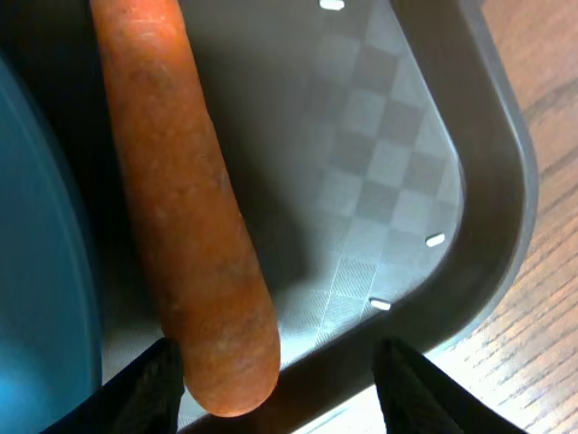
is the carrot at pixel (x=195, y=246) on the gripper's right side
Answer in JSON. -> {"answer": false}
